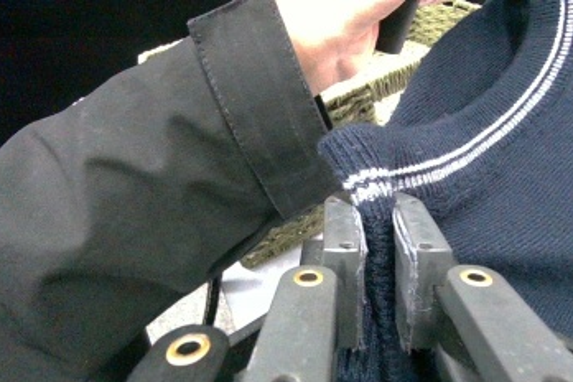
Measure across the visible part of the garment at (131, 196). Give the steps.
Real size ≈ 10.1 cm
Edge pixels: (65, 110), (199, 284)
Size in the image = √((199 - 65)² + (284 - 110)²) = 220 px
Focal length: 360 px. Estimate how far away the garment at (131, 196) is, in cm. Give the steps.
Depth = focal length · real size / size in the image = 360 · 10.1 / 220 = 16.5 cm
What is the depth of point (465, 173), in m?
0.134
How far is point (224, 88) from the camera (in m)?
0.150
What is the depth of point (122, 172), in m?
0.149
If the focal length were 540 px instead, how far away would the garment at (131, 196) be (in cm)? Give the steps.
Depth = focal length · real size / size in the image = 540 · 10.1 / 220 = 24.8 cm
